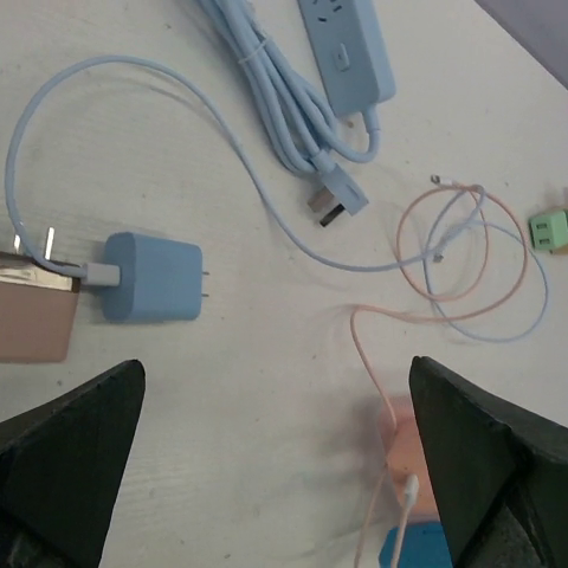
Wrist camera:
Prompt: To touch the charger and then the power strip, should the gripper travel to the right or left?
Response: right

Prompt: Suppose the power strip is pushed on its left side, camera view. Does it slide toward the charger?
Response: no

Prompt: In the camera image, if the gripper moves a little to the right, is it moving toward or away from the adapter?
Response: away from

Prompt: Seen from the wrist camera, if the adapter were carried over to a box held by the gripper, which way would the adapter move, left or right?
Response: right

